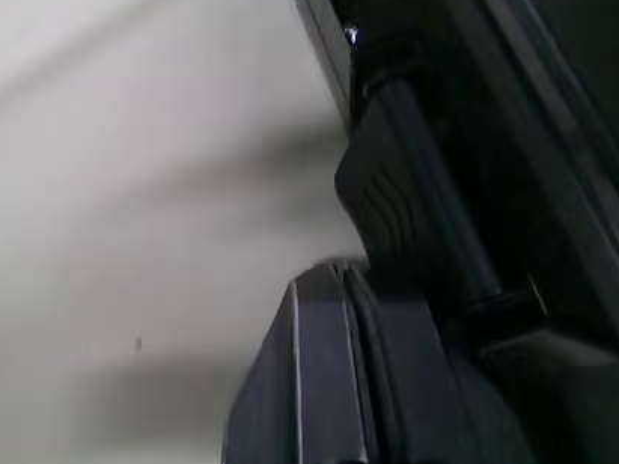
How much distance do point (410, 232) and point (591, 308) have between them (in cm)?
2.4

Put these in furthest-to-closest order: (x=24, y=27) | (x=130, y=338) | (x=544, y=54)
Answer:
(x=24, y=27) > (x=130, y=338) > (x=544, y=54)

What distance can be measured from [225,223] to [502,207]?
0.052m

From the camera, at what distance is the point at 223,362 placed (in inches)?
3.88

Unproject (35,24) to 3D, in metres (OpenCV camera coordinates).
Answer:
(-0.069, -0.052, 0.144)

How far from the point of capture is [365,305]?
2.92 inches

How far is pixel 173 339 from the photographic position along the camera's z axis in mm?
103

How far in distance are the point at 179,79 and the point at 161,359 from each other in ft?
0.189

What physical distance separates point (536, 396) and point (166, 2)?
0.365 ft

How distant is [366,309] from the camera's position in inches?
2.89

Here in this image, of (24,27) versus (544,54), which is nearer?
(544,54)

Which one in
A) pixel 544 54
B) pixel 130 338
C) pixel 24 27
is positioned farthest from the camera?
pixel 24 27

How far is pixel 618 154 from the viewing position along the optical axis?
0.216 feet

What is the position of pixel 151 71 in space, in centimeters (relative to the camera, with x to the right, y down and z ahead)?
(-3.4, -3.4, 12.5)

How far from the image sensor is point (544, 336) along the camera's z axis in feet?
0.224

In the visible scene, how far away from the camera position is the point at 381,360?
0.066 meters

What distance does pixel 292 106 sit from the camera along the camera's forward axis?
11.2 cm

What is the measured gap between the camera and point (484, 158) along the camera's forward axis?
0.238 feet

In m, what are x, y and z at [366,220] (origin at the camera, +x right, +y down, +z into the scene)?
(0.009, -0.002, 0.093)

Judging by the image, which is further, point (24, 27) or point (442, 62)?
point (24, 27)

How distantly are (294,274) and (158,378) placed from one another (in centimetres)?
3.0

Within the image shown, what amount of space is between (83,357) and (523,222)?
0.261 ft
